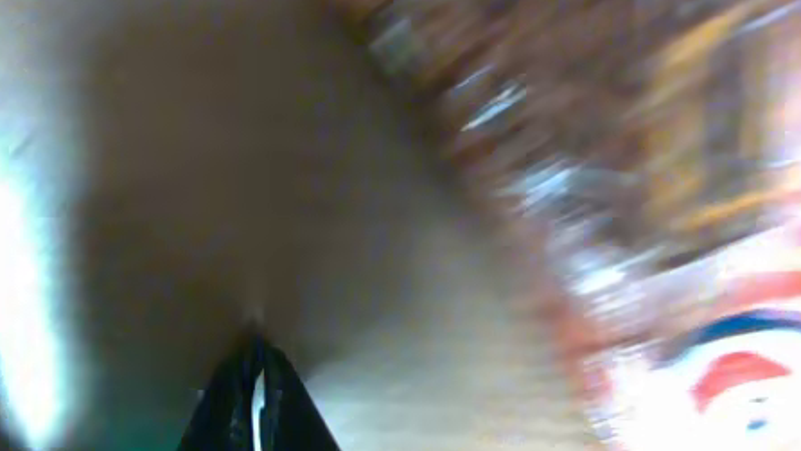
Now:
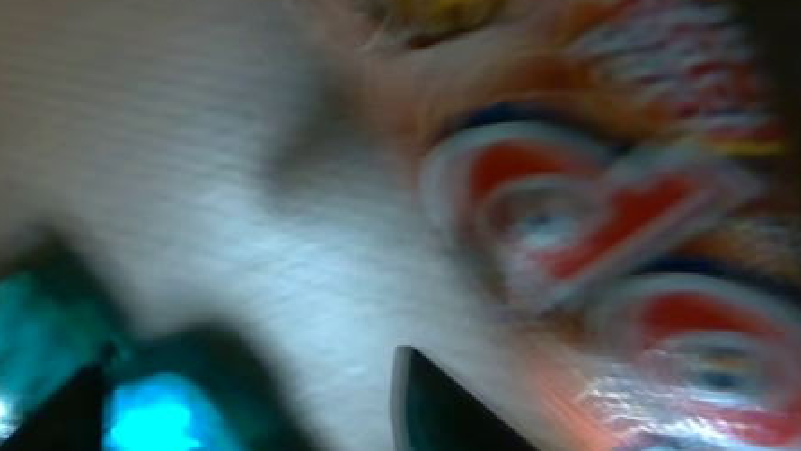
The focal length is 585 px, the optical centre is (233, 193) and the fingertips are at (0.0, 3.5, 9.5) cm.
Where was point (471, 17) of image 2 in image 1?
[726, 230]
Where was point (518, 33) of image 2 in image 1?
[774, 246]
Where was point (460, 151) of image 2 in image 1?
[689, 364]
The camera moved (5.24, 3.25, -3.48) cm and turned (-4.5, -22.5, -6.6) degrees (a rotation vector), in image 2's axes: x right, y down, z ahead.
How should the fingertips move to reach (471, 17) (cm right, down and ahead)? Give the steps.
In image 1: (726, 230)
Lens distortion: small
Without the rotation = (726, 230) rotated by (4.5, 22.5, 6.6) degrees = (1340, 304)
Parallax in x = 1340 - 471 = 869 px
Pixels from centre = 1340 - 233 = 1107 px
Depth = (focal length * move right - pixels from centre * move ahead) / parallax = (585 * 5.24 - 1107 * (-3.48)) / 869 = (3065.4 - (-3852.36)) / 869 = 6917.76 / 869 = 8.0 cm
Right of the camera = (x - centre x) * depth / focal length = (471 - 233) * 8.0 / 585 = 3.3 cm
Down from the camera = (y - centre y) * depth / focal length = (17 - 193) * 8.0 / 585 = -2.4 cm
From the fingertips = (right, down, depth) - fingertips = (3.3, -2.4, 8.0) - (0.0, 3.5, 9.5) = (3.3, -5.9, -1.5) cm
Is that point where the fingertips would close? no
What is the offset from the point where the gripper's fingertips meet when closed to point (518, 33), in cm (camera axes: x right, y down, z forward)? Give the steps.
In image 1: (774, 246)
Lens distortion: small
Without the rotation = (774, 246) rotated by (4.5, 22.5, 6.6) degrees = (1466, 347)
Parallax in x = 1466 - 518 = 948 px
Pixels from centre = 1466 - 233 = 1233 px
Depth = (focal length * move right - pixels from centre * move ahead) / parallax = (585 * 5.24 - 1233 * (-3.48)) / 948 = (3065.4 - (-4290.84)) / 948 = 7356.24 / 948 = 7.8 cm
Right of the camera = (x - centre x) * depth / focal length = (518 - 233) * 7.8 / 585 = 3.8 cm
Down from the camera = (y - centre y) * depth / focal length = (33 - 193) * 7.8 / 585 = -2.1 cm
From the fingertips = (right, down, depth) - fingertips = (3.8, -2.1, 7.8) - (0.0, 3.5, 9.5) = (3.8, -5.6, -1.7) cm
Is that point where the fingertips would close? no
